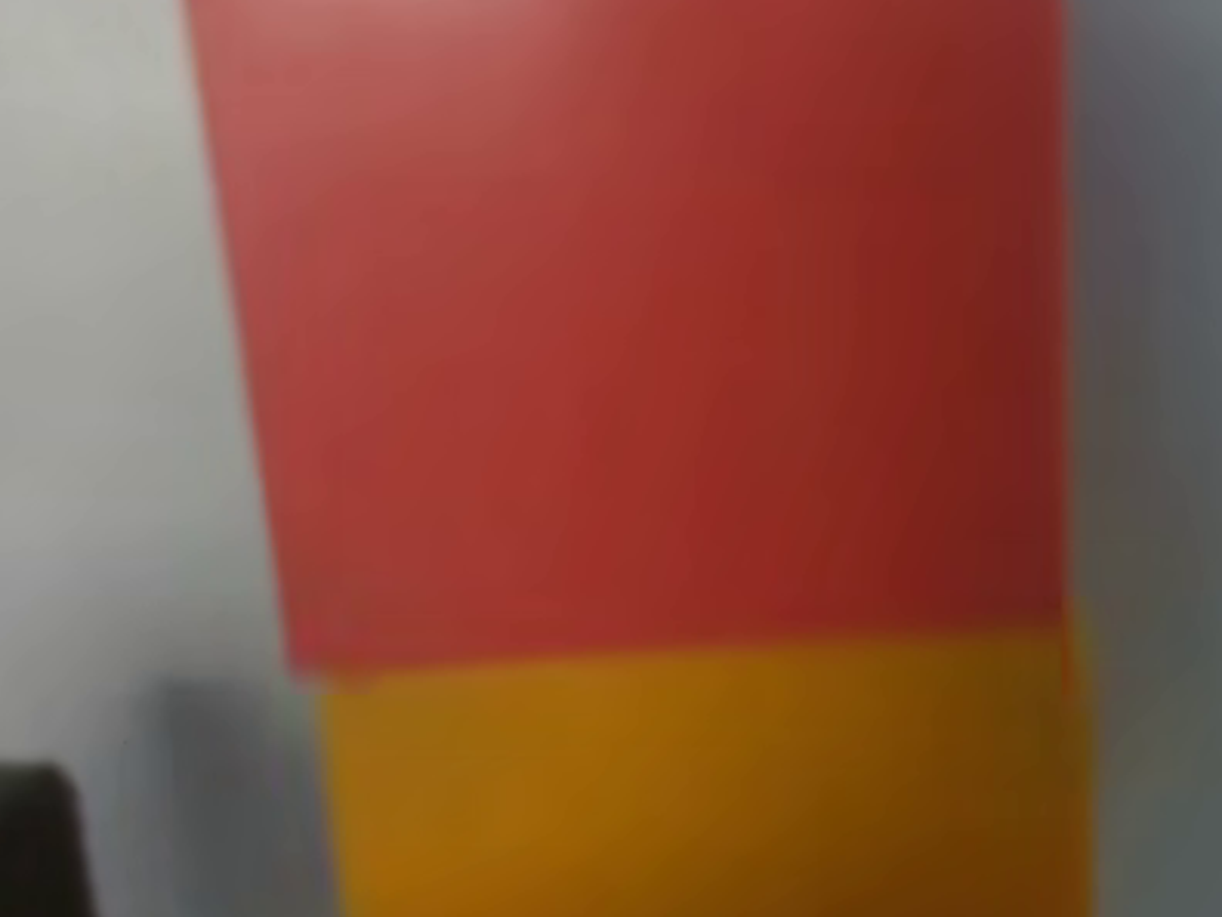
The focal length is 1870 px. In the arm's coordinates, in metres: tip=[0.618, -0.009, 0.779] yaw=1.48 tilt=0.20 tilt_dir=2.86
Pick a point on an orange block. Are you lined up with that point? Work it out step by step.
Orange block: pixel (705, 875)
Spot straight below the gripper: (810, 819)
Offset right in the image ≈ -0.007 m
Offset up in the image ≈ 0.001 m
Image right, in the arm's axes = (cos(yaw), sin(yaw)) = (cos(1.48), sin(1.48)) = (0.091, 0.996)
Image up, in the arm's axes = (-sin(yaw), cos(yaw)) = (-0.996, 0.091)
Move = offset right · image right + offset up · image up = -0.007 · (0.091, 0.996) + 0.001 · (-0.996, 0.091) = (-0.002, -0.007) m
Target = tip + move = (0.618, -0.009) + (-0.002, -0.007) = (0.616, -0.016) m
Distance to move = √((-0.002)² + (-0.007)²) = 0.007 m
Lined up (within 0.02 m)? 0.007 < 0.02, so yes
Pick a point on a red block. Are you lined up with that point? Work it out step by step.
Red block: pixel (643, 257)
Spot straight below the gripper: (810, 819)
Offset right in the image ≈ -0.011 m
Offset up in the image ≈ 0.038 m
Image right, in the arm's axes = (cos(yaw), sin(yaw)) = (cos(1.48), sin(1.48)) = (0.091, 0.996)
Image up, in the arm's axes = (-sin(yaw), cos(yaw)) = (-0.996, 0.091)
Move = offset right · image right + offset up · image up = -0.011 · (0.091, 0.996) + 0.038 · (-0.996, 0.091) = (-0.039, -0.007) m
Target = tip + move = (0.618, -0.009) + (-0.039, -0.007) = (0.579, -0.016) m
Distance to move = √((-0.039)² + (-0.007)²) = 0.040 m
Lined up (within 0.02 m)? 0.040 ≥ 0.02, so no
